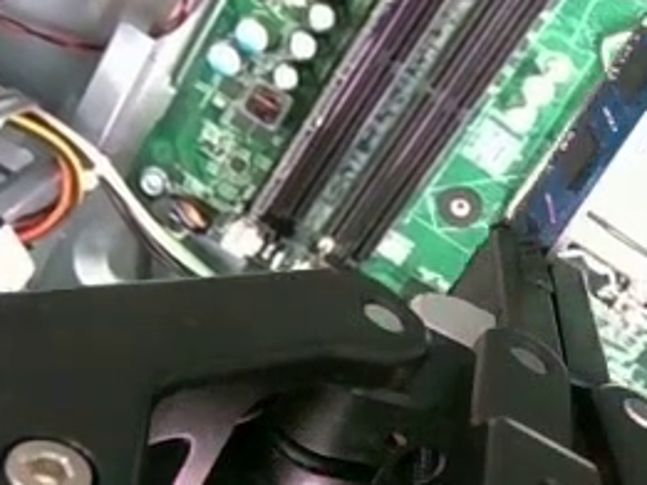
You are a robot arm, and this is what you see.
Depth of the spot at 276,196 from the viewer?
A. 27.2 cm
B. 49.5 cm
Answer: A.
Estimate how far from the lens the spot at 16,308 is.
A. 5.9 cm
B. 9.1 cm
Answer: B.
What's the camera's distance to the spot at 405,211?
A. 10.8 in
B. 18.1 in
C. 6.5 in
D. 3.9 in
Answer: A.
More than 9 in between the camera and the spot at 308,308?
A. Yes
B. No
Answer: B.
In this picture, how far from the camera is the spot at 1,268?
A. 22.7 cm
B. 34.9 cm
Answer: A.
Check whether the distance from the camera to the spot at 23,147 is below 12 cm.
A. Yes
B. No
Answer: B.
